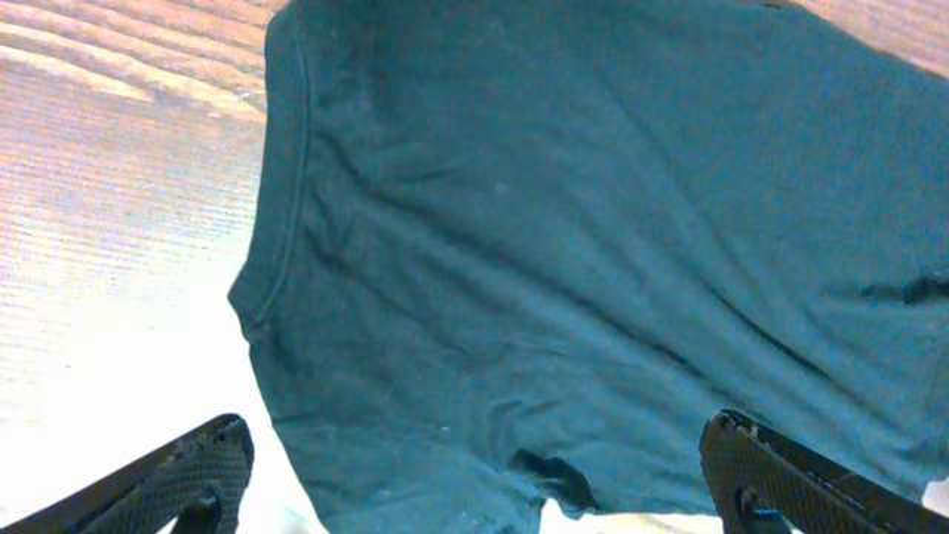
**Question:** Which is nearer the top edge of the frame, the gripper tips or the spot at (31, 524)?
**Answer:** The gripper tips

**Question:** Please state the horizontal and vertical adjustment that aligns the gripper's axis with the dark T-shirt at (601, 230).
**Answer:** 0.077 m right; 0.040 m down

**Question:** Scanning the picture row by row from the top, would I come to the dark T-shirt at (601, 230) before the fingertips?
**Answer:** Yes

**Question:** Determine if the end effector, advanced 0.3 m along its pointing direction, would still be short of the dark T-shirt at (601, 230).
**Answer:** No

